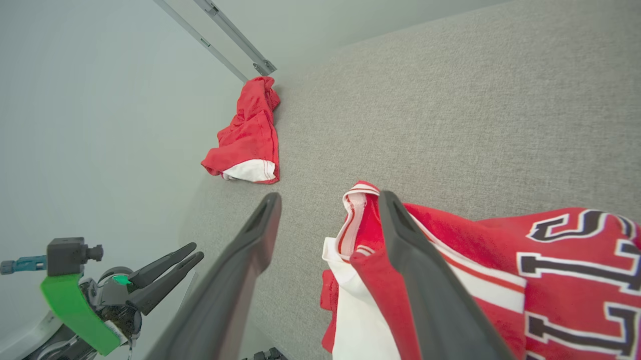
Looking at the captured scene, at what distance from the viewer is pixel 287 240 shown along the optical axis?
326 mm

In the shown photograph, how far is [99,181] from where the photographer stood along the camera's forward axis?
68.8cm

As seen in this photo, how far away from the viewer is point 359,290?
0.679 feet

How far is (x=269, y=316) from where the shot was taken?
1.015 feet

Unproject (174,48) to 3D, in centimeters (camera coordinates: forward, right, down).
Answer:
(83.5, -50.5, -45.0)

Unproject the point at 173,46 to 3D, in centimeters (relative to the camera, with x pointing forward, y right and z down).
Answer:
(83.3, -50.8, -45.6)

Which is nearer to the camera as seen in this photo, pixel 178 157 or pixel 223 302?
pixel 223 302

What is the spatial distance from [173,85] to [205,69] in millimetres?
146

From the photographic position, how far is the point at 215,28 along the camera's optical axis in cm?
94.8

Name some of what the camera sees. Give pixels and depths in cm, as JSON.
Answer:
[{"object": "jersey", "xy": [475, 239], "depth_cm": 15.6}]

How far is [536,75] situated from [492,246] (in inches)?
7.37

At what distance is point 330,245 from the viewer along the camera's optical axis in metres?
0.241

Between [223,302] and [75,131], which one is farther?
[75,131]

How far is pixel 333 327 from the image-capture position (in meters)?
0.223

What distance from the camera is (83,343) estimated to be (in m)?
0.242

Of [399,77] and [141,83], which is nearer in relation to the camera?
[399,77]

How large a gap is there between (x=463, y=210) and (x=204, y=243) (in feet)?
1.421

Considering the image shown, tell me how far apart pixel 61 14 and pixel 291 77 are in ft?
2.209
